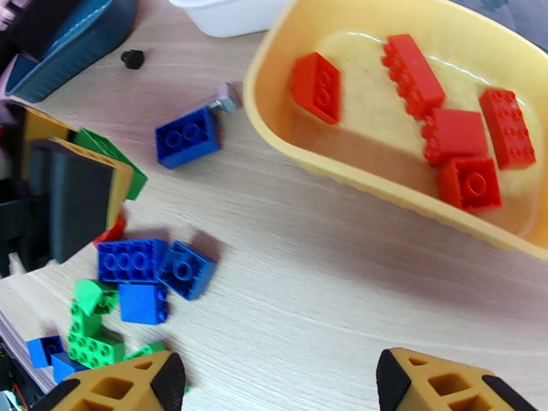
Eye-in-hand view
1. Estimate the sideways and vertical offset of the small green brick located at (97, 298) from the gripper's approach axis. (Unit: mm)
144mm left, 68mm down
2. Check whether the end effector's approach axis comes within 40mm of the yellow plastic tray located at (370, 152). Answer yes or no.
no
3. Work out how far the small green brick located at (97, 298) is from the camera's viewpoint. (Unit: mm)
207mm
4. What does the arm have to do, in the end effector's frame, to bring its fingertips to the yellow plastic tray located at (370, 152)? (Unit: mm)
66mm right, 30mm up, 149mm forward
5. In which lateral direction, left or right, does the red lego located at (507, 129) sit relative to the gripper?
right
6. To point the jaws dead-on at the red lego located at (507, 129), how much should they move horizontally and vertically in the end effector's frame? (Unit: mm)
169mm right, 65mm up
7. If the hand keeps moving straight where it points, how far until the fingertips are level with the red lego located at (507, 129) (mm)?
119mm
